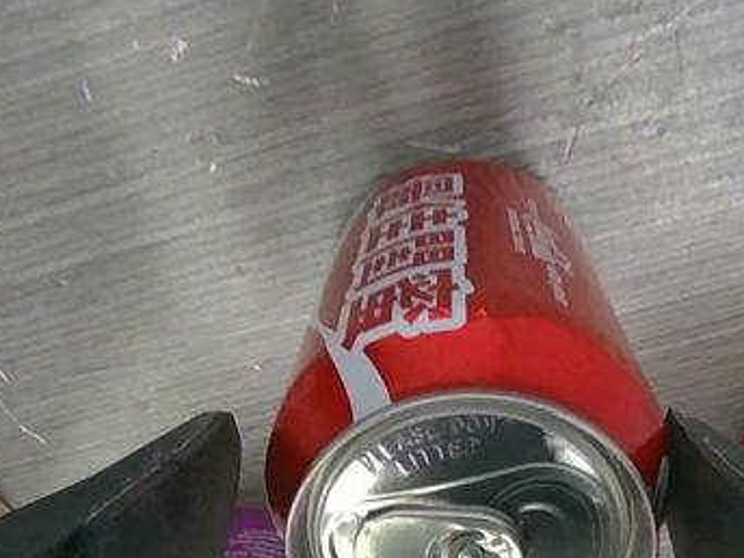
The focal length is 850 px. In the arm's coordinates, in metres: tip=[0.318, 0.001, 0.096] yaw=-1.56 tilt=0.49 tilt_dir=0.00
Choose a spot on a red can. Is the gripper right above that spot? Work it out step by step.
Red can: at (466, 448)
Going straight down, the gripper lands at: (445, 431)
Gap right in the image ≈ 0.003 m
Gap up in the image ≈ 0.016 m
Image right, in the arm's axes = (cos(yaw), sin(yaw)) = (cos(-1.56), sin(-1.56)) = (0.011, -1.000)
Image up, in the arm's axes = (-sin(yaw), cos(yaw)) = (1.000, 0.011)
Move = gap right × image right + gap up × image up = 0.003 × (0.011, -1.000) + 0.016 × (1.000, 0.011) = (0.016, -0.003) m
Goal = tip + move = (0.318, 0.001) + (0.016, -0.003) = (0.334, -0.002) m
Distance to move = √(0.016² + (-0.003)²) = 0.016 m
Lined up (within 0.02 m)? 0.016 < 0.02, so yes
